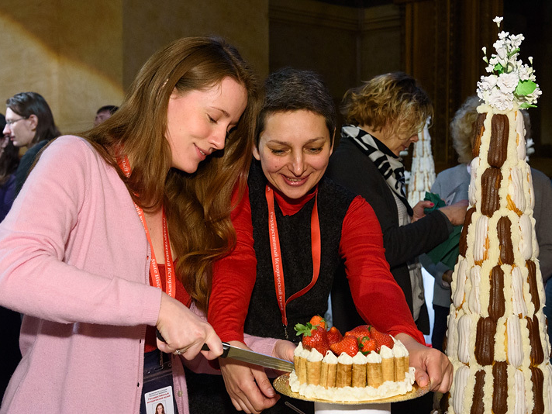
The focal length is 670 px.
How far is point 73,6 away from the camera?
15.9 ft

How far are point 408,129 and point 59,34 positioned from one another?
3.15 m

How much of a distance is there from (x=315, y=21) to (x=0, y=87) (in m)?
3.59

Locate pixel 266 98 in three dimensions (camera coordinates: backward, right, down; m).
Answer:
(-1.69, -0.02, -0.27)

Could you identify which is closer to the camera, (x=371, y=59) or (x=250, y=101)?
(x=250, y=101)

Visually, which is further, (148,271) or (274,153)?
(274,153)

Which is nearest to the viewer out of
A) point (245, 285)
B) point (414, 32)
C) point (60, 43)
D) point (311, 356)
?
point (311, 356)

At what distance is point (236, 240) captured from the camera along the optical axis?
168 cm

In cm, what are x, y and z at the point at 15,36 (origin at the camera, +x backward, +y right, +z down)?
(-488, -190, -125)

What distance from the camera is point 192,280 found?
62.8 inches

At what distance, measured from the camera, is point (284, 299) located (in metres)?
1.74

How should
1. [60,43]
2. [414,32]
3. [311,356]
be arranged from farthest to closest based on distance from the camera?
1. [414,32]
2. [60,43]
3. [311,356]

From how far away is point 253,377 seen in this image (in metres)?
1.47

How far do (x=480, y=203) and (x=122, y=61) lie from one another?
3628 millimetres

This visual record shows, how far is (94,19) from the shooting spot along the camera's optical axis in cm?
485

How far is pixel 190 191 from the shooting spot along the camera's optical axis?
1723mm

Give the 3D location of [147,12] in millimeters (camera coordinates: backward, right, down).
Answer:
(-5009, -960, -1453)

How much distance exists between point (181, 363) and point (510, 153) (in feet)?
3.29

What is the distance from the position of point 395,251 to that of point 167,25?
3.40 meters

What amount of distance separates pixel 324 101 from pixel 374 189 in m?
0.82

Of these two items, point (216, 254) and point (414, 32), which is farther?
point (414, 32)

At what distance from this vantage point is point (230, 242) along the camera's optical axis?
1.67 metres

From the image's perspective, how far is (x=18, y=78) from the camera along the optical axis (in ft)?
16.1
